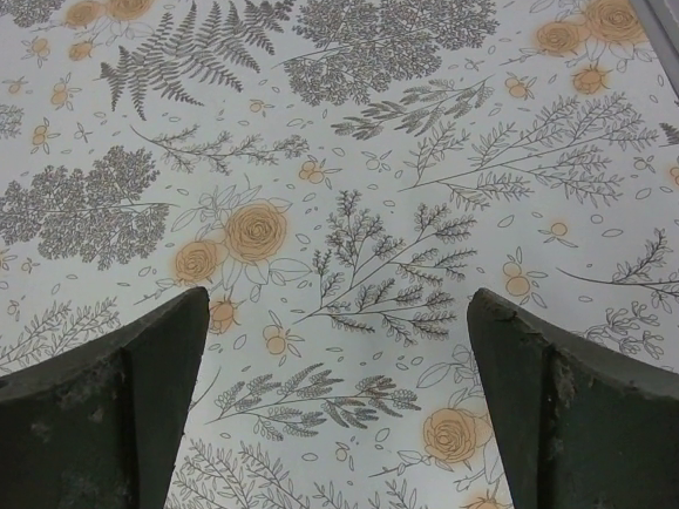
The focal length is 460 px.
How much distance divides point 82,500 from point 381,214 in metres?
0.221

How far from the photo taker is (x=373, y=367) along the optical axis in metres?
0.250

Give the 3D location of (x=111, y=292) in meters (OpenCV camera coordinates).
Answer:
(-0.141, 0.024, 0.285)

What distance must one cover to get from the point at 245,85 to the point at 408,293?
18.9 cm

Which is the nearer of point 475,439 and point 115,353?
point 115,353

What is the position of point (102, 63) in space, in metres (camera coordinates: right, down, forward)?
(-0.182, -0.146, 0.349)

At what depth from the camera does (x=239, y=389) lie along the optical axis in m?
0.255

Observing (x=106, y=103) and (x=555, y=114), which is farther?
(x=106, y=103)

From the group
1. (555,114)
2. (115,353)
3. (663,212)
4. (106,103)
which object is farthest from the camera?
(106,103)

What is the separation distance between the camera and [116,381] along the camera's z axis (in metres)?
0.091

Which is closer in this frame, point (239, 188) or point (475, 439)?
point (475, 439)

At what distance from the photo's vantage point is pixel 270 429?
246mm

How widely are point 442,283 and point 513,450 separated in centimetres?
15.0

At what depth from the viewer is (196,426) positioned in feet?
0.827

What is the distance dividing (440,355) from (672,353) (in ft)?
0.385

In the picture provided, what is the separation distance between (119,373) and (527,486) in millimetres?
94

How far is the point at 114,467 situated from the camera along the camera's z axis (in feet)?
0.298

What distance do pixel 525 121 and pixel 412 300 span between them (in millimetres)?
137

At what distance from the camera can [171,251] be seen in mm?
289

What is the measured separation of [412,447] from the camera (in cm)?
23.5

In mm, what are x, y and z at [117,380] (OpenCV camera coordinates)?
(-44, 25, 92)

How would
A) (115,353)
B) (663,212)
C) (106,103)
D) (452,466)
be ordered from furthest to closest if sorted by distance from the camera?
(106,103), (663,212), (452,466), (115,353)

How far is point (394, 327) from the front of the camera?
25.5 cm
